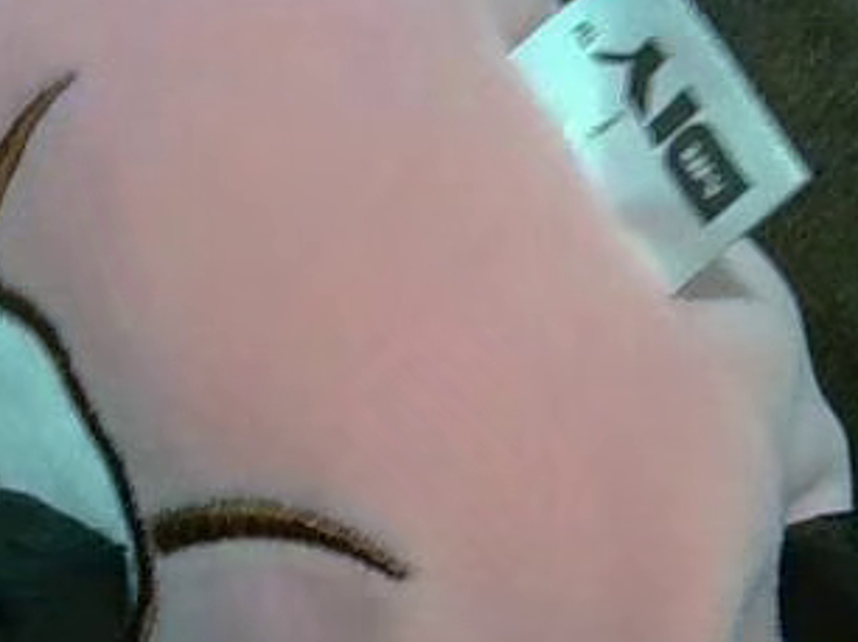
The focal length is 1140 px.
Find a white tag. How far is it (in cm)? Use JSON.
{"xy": [629, 68], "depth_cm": 8.8}
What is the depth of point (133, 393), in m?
0.099
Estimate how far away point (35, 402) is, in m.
0.108
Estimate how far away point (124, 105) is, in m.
0.099
